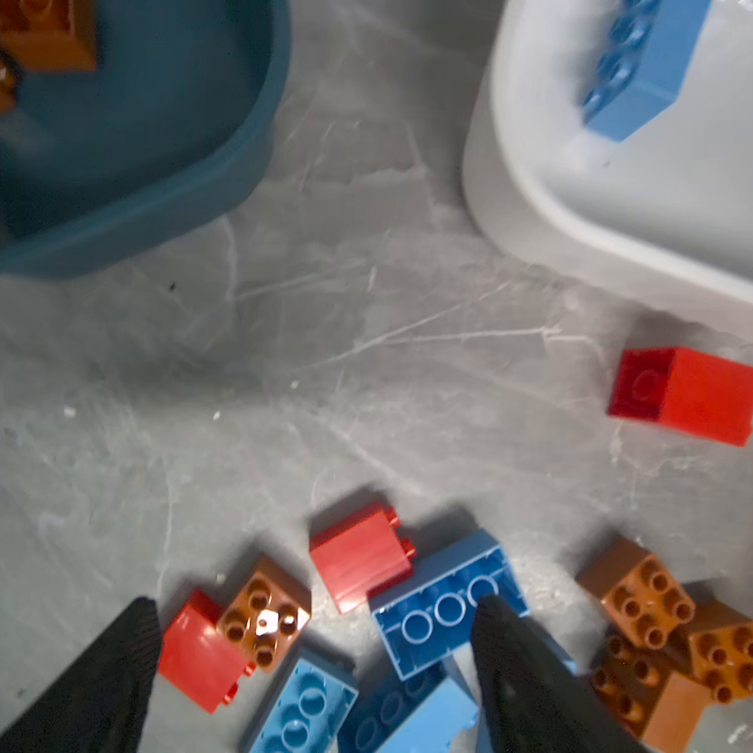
distance camera the orange-brown brick near (627, 578)
186 mm
Fingertips to the blue brick near (422, 613), what's the distance?
108 mm
How far to the side of the end effector does the orange-brown brick near (627, 578) lie?
137 mm to the right
